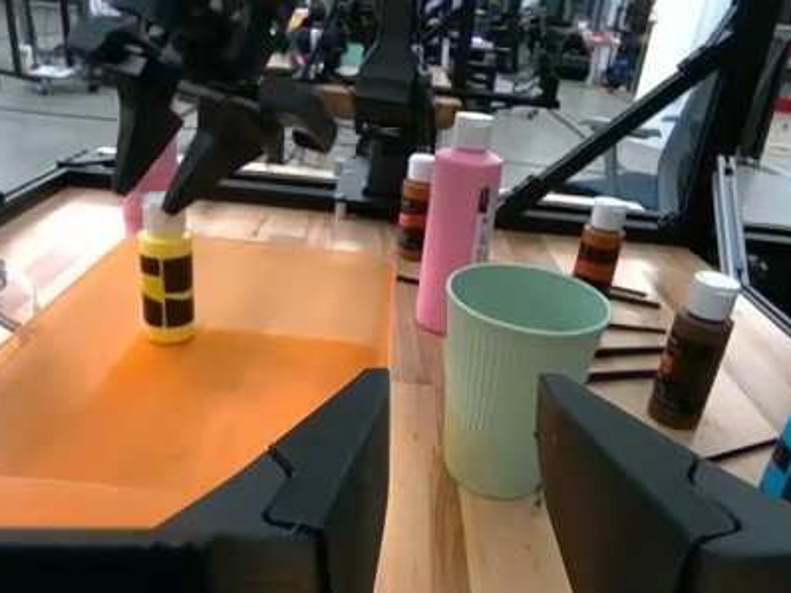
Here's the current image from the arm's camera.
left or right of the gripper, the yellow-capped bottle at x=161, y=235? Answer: Left.
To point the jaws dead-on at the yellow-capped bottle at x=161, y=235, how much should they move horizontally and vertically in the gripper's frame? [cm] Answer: Left: 18.0 centimeters / down: 5.4 centimeters.
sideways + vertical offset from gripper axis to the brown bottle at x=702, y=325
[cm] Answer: Right: 19.7 centimeters / down: 11.6 centimeters.
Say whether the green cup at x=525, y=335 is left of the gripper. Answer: No.
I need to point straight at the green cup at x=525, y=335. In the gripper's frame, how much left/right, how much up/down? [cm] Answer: Right: 4.5 centimeters / down: 6.4 centimeters.
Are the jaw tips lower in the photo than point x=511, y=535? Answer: No.
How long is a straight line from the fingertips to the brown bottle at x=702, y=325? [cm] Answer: 39.7 centimeters.
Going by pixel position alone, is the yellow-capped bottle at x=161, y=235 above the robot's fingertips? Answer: Yes.
